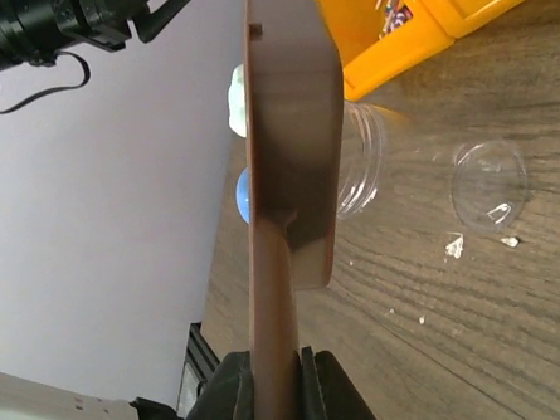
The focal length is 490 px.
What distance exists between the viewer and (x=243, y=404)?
0.236ft

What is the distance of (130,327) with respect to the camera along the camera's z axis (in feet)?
2.686

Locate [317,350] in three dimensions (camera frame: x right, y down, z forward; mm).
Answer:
(36, 134, 473)

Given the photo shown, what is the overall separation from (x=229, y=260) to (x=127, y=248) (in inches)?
7.55

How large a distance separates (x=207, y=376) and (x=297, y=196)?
27.05 inches

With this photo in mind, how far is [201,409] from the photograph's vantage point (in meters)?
0.069

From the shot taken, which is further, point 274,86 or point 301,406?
point 274,86

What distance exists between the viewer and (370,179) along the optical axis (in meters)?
0.257

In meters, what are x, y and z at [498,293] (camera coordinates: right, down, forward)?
(0.131, 0.050, 0.296)

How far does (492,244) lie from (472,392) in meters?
0.093

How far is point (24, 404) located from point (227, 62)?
580mm

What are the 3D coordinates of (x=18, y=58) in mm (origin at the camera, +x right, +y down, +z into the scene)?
(-187, -108, 342)

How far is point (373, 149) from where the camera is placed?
257 mm

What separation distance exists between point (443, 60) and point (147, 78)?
53.0 cm

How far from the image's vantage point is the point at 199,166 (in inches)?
32.28

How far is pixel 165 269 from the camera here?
826 millimetres

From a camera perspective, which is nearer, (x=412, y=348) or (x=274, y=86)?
(x=274, y=86)

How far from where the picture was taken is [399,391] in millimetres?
365

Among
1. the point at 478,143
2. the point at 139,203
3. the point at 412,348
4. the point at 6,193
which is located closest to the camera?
the point at 478,143

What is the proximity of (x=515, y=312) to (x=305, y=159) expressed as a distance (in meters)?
0.224

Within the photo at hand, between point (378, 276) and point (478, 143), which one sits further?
point (378, 276)

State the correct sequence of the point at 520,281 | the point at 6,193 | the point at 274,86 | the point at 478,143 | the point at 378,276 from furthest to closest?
1. the point at 6,193
2. the point at 378,276
3. the point at 478,143
4. the point at 520,281
5. the point at 274,86

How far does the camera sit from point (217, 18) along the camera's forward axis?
0.796 metres
